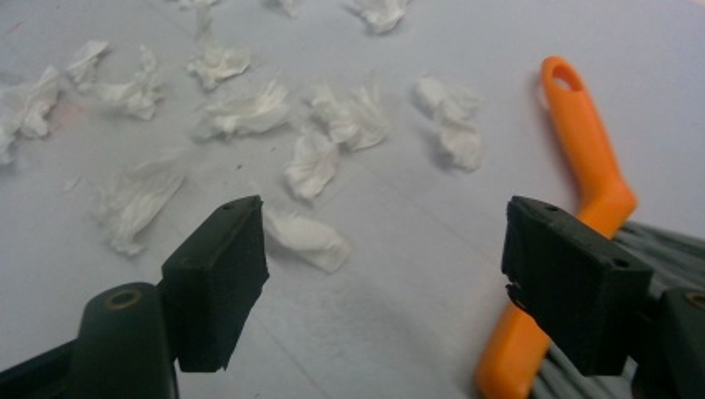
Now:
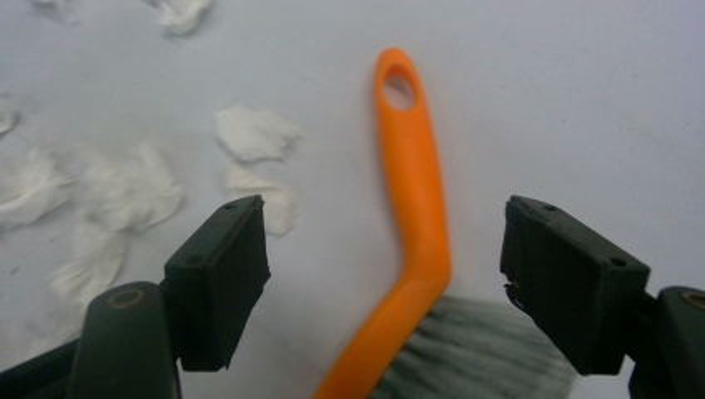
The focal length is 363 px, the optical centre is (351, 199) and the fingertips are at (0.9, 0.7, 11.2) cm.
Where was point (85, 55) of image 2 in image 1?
[303, 36]
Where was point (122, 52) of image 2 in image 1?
[332, 37]
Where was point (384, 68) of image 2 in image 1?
[552, 67]
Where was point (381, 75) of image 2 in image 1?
[550, 70]
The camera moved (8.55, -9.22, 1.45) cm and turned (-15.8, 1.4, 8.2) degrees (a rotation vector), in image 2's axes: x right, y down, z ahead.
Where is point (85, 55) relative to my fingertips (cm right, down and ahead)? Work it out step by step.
In image 1: (303, 36)
Lens distortion: small
With the camera's turn undone = (303, 36) rotated by (15.8, -1.4, -8.2) degrees = (249, -94)
Parallax in x = 249 - 85 = 164 px
Pixels from centre = 249 - 351 = -102 px
Depth = (focal length · move right - pixels from centre · move ahead) / parallax = (363 · 8.55 - (-102) · 1.45) / 164 = (3103.65 - (-147.9)) / 164 = 3251.55 / 164 = 19.8 cm
Right of the camera ≈ -14.7 cm
Down from the camera ≈ -7.9 cm
From the fingertips = (right, down, depth) - fingertips = (-14.7, -7.9, 19.8) - (0.9, 0.7, 11.2) = (-15.6, -8.6, 8.6) cm
Would the fingertips close on that exact spot? no
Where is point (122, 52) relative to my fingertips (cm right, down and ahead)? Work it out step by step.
In image 1: (332, 37)
Lens distortion: small
With the camera's turn undone = (332, 37) rotated by (15.8, -1.4, -8.2) degrees = (283, -98)
Parallax in x = 283 - 122 = 161 px
Pixels from centre = 283 - 351 = -68 px
Depth = (focal length · move right - pixels from centre · move ahead) / parallax = (363 · 8.55 - (-68) · 1.45) / 161 = (3103.65 - (-98.6)) / 161 = 3202.25 / 161 = 19.9 cm
Right of the camera ≈ -12.7 cm
Down from the camera ≈ -8.1 cm
From the fingertips = (right, down, depth) - fingertips = (-12.7, -8.1, 19.9) - (0.9, 0.7, 11.2) = (-13.6, -8.8, 8.7) cm
Would the fingertips close on that exact spot? no
